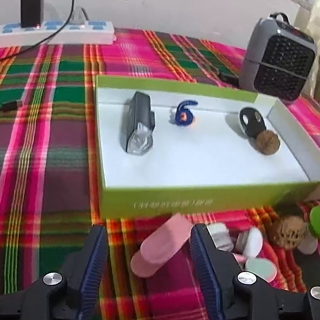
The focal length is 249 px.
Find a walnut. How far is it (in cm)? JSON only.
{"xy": [267, 143], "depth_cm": 24.5}
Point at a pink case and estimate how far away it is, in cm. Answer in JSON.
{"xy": [161, 248], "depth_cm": 13.8}
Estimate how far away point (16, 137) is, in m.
0.21
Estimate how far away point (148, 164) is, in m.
0.21
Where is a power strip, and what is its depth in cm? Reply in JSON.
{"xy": [50, 28], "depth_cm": 35.2}
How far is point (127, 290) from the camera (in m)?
0.14
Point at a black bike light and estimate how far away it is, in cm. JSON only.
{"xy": [138, 127], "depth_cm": 19.8}
